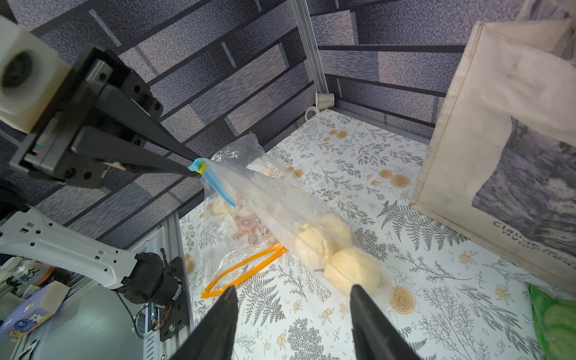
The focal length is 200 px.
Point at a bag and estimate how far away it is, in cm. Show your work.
Position in the image: (496, 184)
Edges: (493, 23), (493, 251)
Size in the image = 251 - 23 = 228 px
Real size ≈ 32.5 cm
Distance from the camera = focal length · real size / size in the image = 200 · 32.5 / 228 = 28.5 cm
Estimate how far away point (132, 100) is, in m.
0.16
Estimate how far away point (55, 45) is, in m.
0.46
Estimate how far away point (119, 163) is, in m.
0.17
